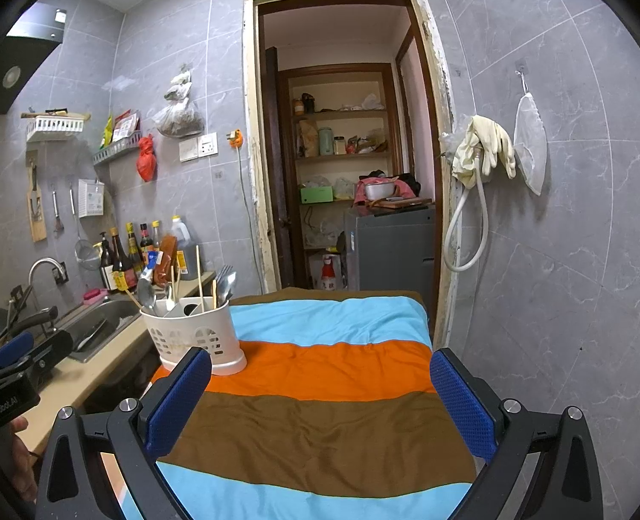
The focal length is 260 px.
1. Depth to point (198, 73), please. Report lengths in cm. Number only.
79
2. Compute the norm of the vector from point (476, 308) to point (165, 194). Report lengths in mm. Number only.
1386
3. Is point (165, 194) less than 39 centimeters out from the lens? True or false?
false
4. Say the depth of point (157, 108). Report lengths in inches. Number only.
33
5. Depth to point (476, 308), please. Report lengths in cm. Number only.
95
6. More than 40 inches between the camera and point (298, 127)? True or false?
true
